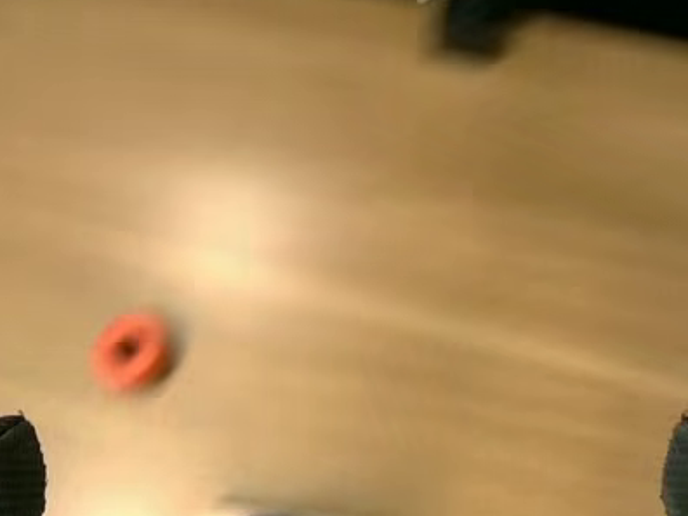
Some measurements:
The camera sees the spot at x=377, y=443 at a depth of 38.3 cm.
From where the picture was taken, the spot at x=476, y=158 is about 43.3 cm away.
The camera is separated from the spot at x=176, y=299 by 42.0 cm.
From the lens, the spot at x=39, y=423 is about 40.3 cm away.
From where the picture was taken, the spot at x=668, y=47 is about 44.6 cm away.
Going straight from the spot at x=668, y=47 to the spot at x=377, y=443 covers 32.5 cm.
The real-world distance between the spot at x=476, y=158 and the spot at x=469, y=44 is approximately 8.6 cm.
